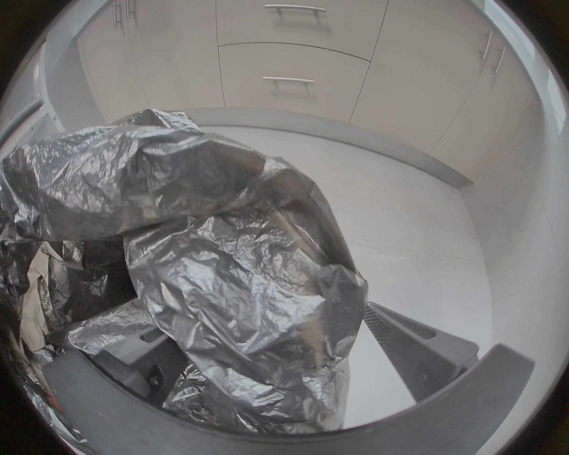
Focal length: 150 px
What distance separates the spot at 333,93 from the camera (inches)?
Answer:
14.7 in
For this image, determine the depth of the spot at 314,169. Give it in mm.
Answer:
475 mm
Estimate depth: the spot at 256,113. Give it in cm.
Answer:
49.1 cm
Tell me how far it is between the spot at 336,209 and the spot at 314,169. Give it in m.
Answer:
0.163 m
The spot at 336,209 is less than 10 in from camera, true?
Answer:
no
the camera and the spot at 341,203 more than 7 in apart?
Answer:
yes
